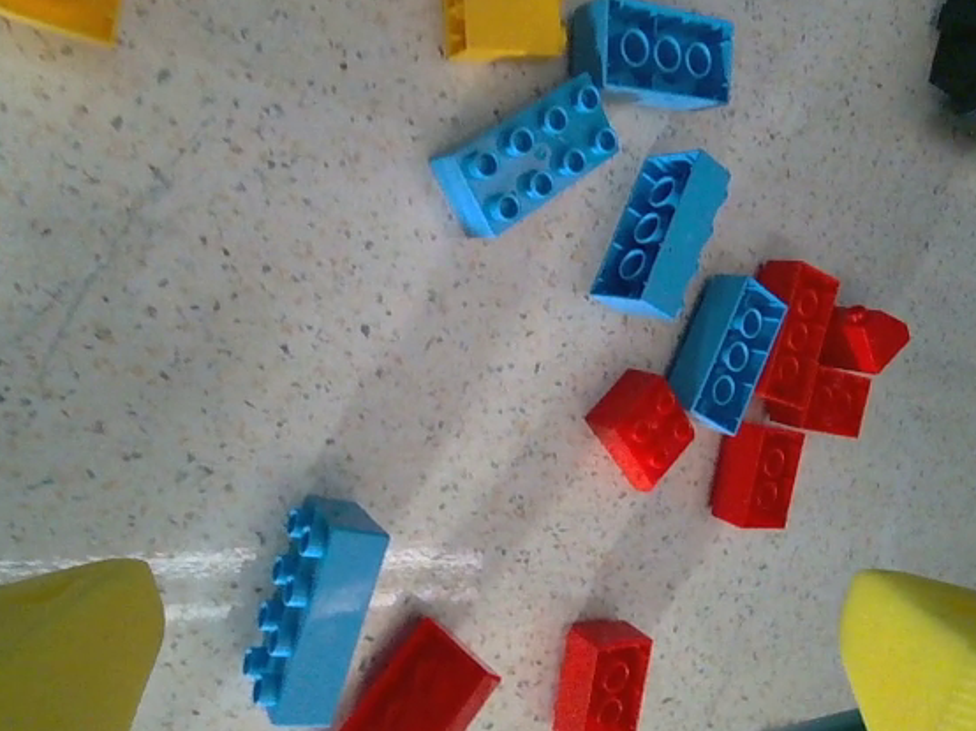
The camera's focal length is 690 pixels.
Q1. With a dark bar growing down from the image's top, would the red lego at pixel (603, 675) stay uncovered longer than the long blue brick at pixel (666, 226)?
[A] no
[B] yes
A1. B

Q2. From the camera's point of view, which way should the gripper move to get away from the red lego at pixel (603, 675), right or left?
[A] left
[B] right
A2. A

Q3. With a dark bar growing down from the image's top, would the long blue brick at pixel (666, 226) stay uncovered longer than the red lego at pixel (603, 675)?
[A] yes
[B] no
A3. B

